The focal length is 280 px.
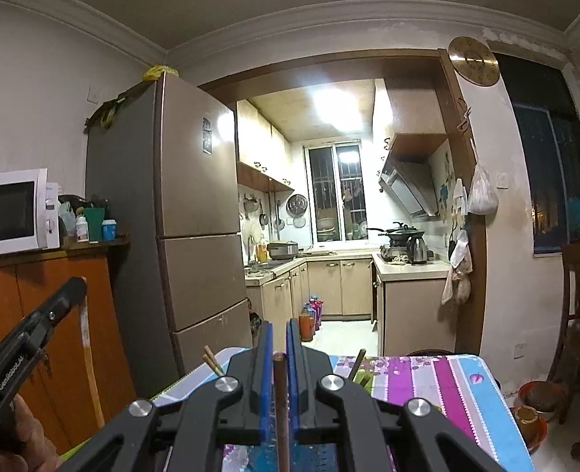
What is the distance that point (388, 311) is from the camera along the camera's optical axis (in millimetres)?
1633

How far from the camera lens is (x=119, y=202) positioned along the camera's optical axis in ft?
3.354

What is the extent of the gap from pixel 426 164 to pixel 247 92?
1549 mm

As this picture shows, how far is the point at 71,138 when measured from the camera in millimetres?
1035

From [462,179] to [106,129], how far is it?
1.912m

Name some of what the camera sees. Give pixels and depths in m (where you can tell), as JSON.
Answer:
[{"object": "dark brown chopstick", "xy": [284, 452]}, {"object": "desk", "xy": [451, 393], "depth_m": 0.449}]

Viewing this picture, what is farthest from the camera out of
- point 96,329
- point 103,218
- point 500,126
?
point 500,126

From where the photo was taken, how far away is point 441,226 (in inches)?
79.84

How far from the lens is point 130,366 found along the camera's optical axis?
3.363 feet

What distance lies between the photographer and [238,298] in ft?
4.468

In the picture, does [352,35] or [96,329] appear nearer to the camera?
[96,329]

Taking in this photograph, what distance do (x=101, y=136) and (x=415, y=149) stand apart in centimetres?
205.9

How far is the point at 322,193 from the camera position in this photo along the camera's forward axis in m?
3.714

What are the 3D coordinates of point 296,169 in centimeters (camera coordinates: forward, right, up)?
(369.8, 9.5, 89.3)

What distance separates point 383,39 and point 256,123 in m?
1.485

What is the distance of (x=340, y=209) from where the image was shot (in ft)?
12.001

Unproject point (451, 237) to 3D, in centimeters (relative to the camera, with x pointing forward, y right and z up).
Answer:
(170.3, 112.4, 1.5)

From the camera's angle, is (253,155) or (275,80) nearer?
(275,80)
